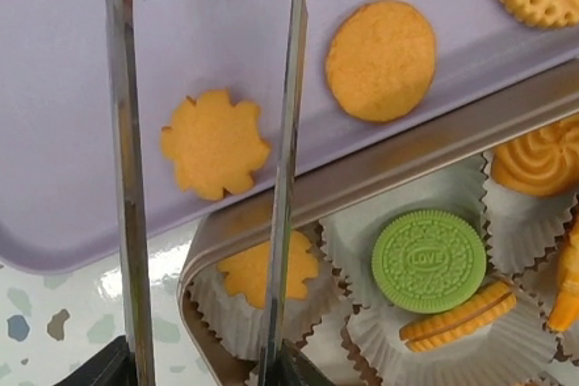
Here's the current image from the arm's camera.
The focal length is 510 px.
To place the round orange cookie near [380, 63] at the orange flower cookie near [214, 145], which direction across the image would it travel, left or right?

Left.

Is the orange flower cookie near [214, 145] slimmer than 2 centimetres? Write 1 for yes and 0 for no.

0

Looking at the frame, which way is the round orange cookie near [380, 63] from the orange flower cookie near [214, 145], up or down?

Up.

